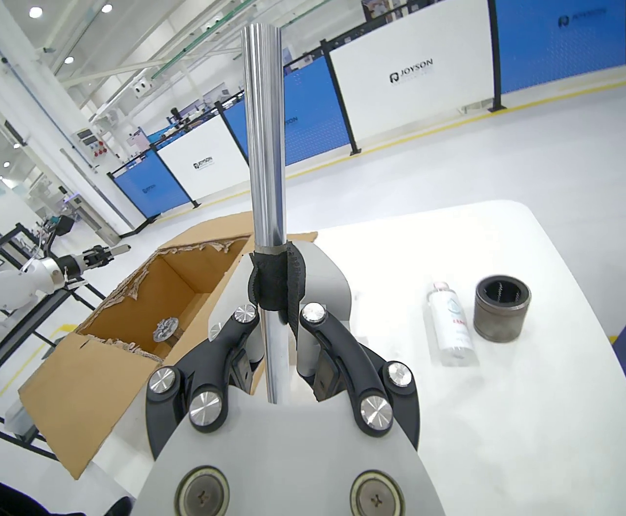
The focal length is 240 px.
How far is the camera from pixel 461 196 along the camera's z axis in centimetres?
148.8

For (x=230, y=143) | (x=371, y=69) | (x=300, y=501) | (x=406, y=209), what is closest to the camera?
(x=300, y=501)

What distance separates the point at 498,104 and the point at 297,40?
3.016 m

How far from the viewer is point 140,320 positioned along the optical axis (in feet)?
1.643

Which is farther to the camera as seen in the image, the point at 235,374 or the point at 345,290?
the point at 345,290

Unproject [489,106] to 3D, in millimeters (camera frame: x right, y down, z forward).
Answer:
(1955, -1484, 2189)

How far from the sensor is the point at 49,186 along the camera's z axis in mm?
3945

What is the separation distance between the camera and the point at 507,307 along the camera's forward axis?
23.5cm

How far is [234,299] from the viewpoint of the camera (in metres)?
0.098

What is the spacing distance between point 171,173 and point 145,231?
1246 mm

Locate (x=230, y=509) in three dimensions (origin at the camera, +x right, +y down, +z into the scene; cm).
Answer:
(-1.3, 5.0, 4.3)

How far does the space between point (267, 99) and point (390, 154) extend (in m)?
2.713

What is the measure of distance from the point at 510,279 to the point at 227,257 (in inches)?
17.62

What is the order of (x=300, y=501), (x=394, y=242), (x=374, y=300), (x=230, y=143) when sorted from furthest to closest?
(x=230, y=143) > (x=394, y=242) > (x=374, y=300) > (x=300, y=501)

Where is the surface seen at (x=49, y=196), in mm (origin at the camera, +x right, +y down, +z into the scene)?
(-4424, -1005, 4008)

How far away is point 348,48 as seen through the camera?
2.149 metres

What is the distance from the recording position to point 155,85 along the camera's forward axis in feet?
14.152

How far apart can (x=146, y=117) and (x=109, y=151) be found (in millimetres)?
1045

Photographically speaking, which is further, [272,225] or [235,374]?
[272,225]

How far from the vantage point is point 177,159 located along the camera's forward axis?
3.650 meters

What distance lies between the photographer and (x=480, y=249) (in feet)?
1.247

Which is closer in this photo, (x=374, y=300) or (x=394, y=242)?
(x=374, y=300)

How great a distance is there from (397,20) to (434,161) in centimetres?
131.7
